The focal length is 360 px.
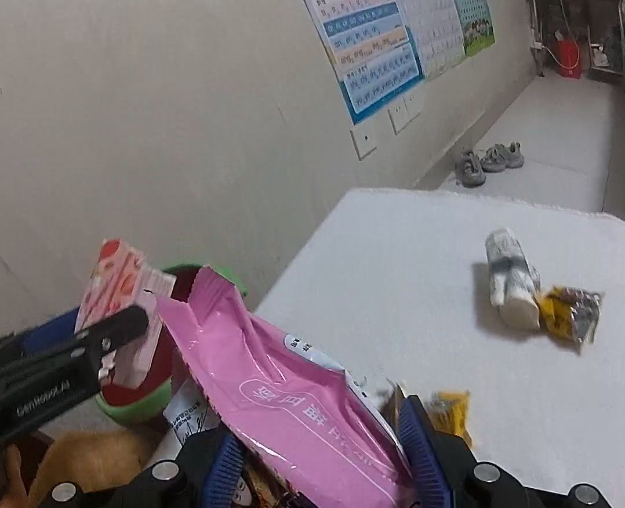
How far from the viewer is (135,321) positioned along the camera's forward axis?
0.581ft

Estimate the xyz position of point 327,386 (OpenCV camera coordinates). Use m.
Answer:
(0.005, 0.043, 0.111)

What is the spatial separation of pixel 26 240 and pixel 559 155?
1655 mm

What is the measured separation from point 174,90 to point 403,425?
644 millimetres

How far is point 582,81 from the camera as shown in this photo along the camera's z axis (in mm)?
1668

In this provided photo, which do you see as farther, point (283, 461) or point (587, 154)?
point (587, 154)

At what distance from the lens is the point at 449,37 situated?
110.0cm

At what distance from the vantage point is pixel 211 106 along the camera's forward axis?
0.621 meters

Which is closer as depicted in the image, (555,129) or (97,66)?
(97,66)

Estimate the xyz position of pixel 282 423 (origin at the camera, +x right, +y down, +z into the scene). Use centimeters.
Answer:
(-0.9, 4.9, 9.6)

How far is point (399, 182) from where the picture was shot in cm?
108.2

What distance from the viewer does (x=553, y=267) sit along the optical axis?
300 mm

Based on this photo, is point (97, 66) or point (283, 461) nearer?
point (283, 461)

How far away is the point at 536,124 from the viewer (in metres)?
1.381

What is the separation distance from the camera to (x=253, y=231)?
0.760 meters

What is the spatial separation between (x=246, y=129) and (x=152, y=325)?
0.580 metres

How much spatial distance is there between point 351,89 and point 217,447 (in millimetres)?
913

